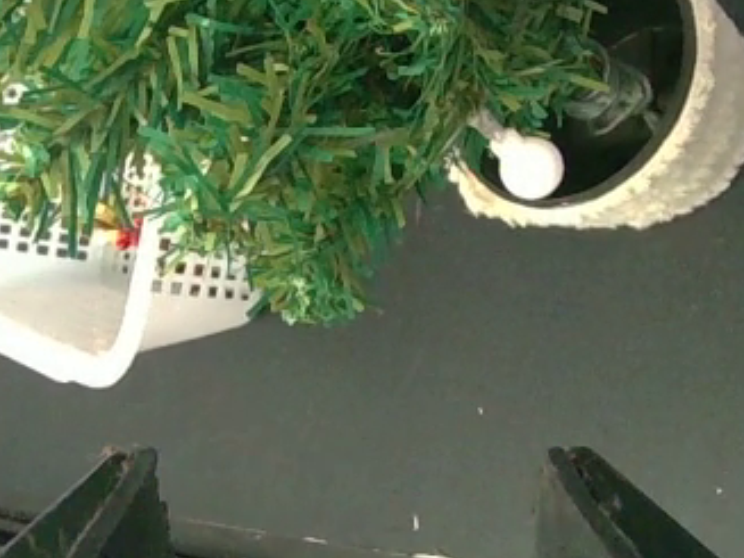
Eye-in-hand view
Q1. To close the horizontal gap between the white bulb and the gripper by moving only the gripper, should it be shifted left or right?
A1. Right.

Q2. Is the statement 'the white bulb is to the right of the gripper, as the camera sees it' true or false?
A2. True.

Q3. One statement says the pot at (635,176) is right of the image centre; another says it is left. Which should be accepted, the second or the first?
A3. The first.

